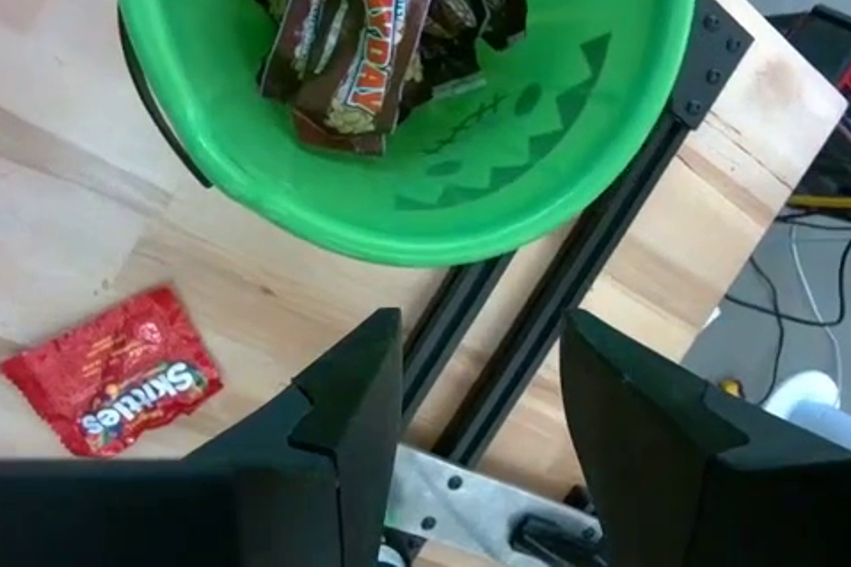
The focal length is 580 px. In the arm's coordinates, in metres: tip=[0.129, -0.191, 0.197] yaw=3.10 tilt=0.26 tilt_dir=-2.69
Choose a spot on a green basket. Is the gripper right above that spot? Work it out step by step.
Green basket: pixel (507, 155)
Where the gripper would land: (418, 247)
Offset right in the image: about 0.045 m
Offset up in the image: about 0.024 m
Image right, in the arm's axes = (cos(yaw), sin(yaw)) = (cos(3.10), sin(3.10)) = (-0.999, 0.042)
Image up, in the arm's axes = (-sin(yaw), cos(yaw)) = (-0.042, -0.999)
Move = offset right * image right + offset up * image up = 0.045 * (-0.999, 0.042) + 0.024 * (-0.042, -0.999) = (-0.046, -0.022) m
Target = tip + move = (0.129, -0.191) + (-0.046, -0.022) = (0.083, -0.213) m
Length of the move = sqrt((-0.046)^2 + (-0.022)^2) = 0.051 m
Lined up (within 0.02 m)? 0.051 >= 0.02, so no
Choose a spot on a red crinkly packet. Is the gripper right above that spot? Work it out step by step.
Red crinkly packet: pixel (109, 381)
Where the gripper would land: (418, 247)
Offset right in the image: about -0.133 m
Offset up in the image: about -0.091 m
Image right, in the arm's axes = (cos(yaw), sin(yaw)) = (cos(3.10), sin(3.10)) = (-0.999, 0.042)
Image up, in the arm's axes = (-sin(yaw), cos(yaw)) = (-0.042, -0.999)
Move = offset right * image right + offset up * image up = -0.133 * (-0.999, 0.042) + (-0.091) * (-0.042, -0.999) = (0.137, 0.085) m
Target = tip + move = (0.129, -0.191) + (0.137, 0.085) = (0.266, -0.106) m
Length of the move = sqrt(0.137^2 + 0.085^2) = 0.161 m
Lined up (within 0.02 m)? 0.161 >= 0.02, so no
